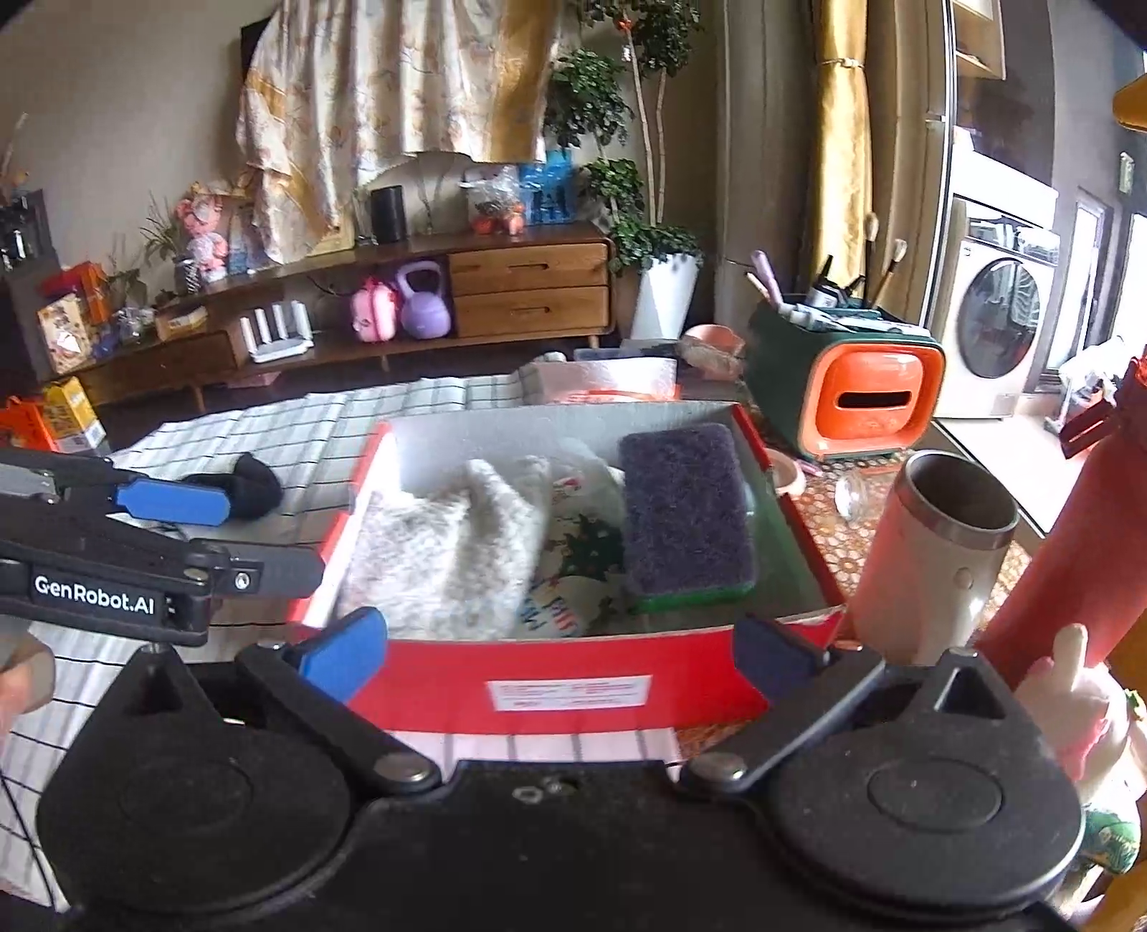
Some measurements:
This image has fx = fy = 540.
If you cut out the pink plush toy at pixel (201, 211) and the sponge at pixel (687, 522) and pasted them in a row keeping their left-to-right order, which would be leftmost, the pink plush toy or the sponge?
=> the pink plush toy
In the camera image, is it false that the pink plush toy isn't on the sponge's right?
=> no
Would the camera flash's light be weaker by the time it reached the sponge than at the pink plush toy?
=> no
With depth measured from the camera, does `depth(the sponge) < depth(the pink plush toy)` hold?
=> yes
